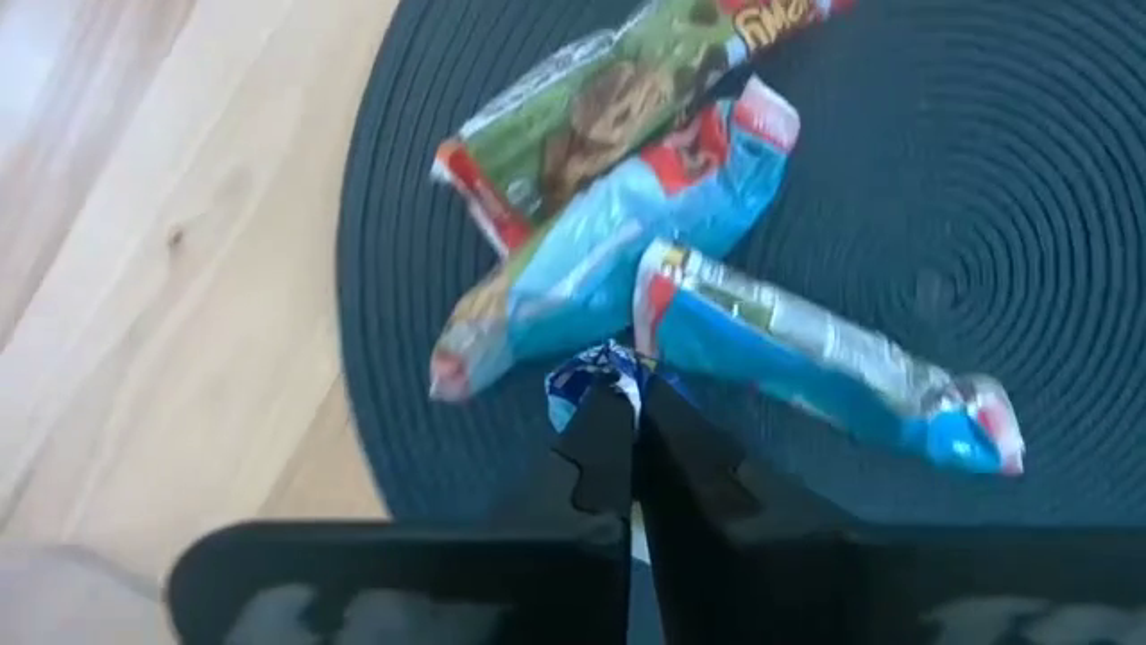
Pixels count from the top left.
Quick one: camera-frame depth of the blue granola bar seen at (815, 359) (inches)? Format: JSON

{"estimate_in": 6.1}

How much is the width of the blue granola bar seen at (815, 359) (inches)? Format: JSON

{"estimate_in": 1.1}

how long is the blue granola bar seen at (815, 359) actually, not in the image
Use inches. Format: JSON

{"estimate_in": 4.8}

